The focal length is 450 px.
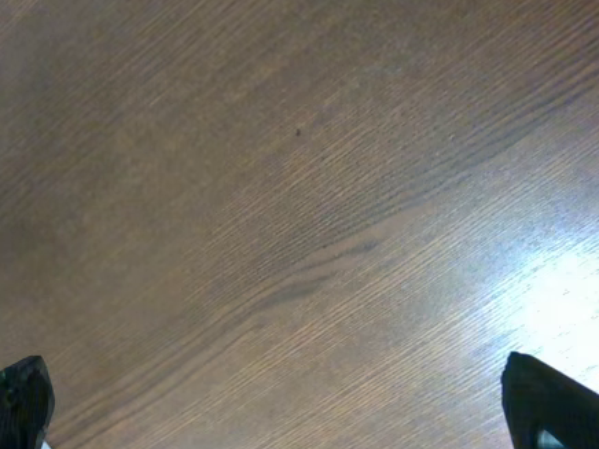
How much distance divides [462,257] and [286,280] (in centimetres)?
12.0

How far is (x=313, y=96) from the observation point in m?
0.30

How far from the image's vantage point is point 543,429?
85mm

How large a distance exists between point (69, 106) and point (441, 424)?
346mm

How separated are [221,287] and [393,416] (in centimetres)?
15.2

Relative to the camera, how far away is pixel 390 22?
29.5cm

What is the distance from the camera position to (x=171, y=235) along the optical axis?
31.0 cm

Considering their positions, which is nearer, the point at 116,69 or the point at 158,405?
the point at 116,69

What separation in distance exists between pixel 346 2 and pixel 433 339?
0.23 metres

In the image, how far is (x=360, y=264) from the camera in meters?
0.31

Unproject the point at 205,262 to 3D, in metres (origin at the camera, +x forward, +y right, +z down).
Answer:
(0.312, -0.067, 0.027)

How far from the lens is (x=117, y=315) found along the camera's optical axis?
1.037 feet

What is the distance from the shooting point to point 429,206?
1.006 ft

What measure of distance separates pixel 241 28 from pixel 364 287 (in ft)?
0.64

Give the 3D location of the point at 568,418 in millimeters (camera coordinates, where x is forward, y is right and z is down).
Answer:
(79, 45, 33)

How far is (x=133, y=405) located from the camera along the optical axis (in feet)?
1.06

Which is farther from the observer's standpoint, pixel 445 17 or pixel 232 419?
pixel 232 419

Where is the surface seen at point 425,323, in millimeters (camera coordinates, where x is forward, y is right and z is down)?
(315, 86, 68)

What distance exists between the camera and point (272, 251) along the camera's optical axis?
0.31 meters

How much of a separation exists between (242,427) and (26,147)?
256 mm
